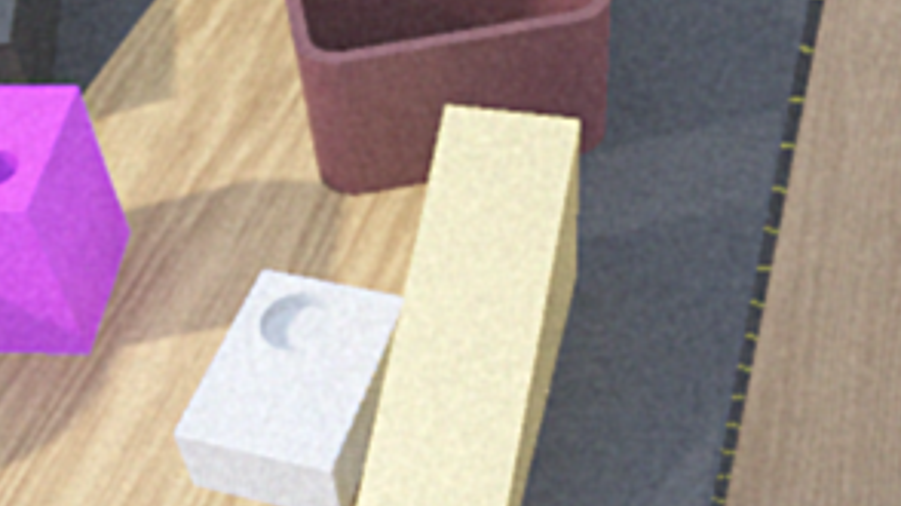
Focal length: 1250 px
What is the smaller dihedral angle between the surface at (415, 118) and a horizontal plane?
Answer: about 90 degrees
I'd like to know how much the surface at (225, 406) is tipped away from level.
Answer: about 0 degrees
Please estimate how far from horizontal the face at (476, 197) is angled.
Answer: about 23 degrees
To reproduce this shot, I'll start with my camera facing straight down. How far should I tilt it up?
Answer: about 44 degrees
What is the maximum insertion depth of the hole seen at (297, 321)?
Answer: about 0.7cm
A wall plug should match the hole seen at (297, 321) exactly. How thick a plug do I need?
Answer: about 2.6cm
